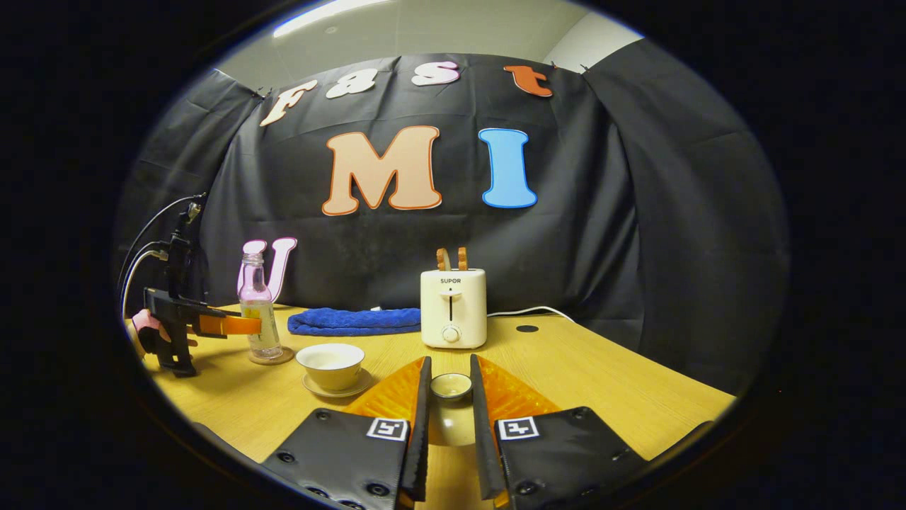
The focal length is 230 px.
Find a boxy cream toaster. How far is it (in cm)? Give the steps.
Location: (454, 289)
Opposite edges: (420, 308), (486, 308)
Span in pixels = 486 - 420 = 66 px
Real span ≈ 12.8 cm
Depth = focal length * real span / span in pixels = 230 * 12.8 / 66 = 44.6 cm
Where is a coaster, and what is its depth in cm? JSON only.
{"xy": [309, 383], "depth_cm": 21.1}
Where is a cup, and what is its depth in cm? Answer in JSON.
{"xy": [331, 360], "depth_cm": 24.4}
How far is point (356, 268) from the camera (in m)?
0.698
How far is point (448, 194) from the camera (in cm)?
66.4
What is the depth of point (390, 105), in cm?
66.7
